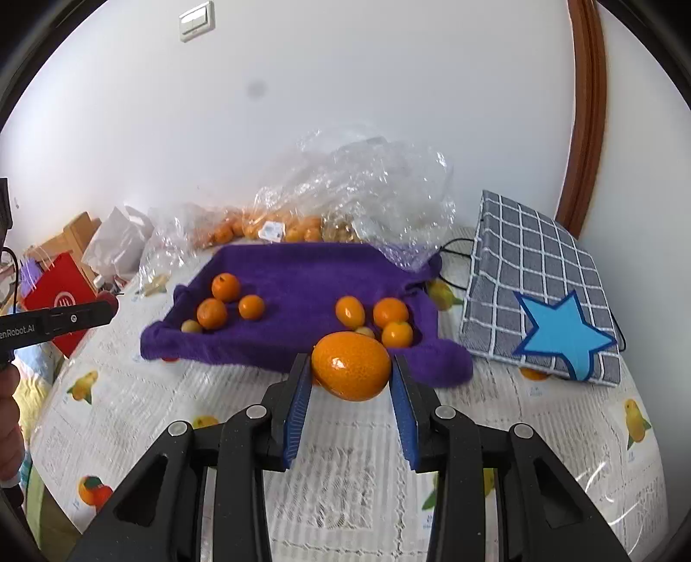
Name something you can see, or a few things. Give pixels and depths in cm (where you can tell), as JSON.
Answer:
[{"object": "orange mandarin", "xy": [352, 365], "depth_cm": 10.3}, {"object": "blue star", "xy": [565, 333], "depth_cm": 24.7}, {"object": "tablecloth", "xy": [354, 467], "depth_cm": 18.8}, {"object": "red box", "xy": [61, 298]}]

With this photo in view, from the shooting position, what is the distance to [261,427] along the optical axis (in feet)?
0.224

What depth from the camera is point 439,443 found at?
64 mm

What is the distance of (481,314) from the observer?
290 millimetres

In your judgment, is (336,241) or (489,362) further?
(336,241)

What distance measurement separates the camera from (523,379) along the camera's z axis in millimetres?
233

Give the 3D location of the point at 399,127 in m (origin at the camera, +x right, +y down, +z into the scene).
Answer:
(0.092, -0.314, 0.425)

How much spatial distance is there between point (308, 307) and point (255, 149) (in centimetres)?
37.8

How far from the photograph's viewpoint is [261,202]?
0.503 meters

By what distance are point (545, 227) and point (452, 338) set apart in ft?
0.942

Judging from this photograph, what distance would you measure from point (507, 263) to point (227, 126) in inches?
23.15

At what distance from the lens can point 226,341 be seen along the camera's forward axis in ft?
0.841

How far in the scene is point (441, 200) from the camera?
339 millimetres

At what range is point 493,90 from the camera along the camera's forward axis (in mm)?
337

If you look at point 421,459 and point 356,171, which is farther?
point 356,171

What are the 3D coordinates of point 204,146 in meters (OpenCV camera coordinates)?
(-0.330, -0.333, 0.469)

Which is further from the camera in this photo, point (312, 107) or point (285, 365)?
point (312, 107)

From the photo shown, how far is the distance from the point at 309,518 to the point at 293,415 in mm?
155
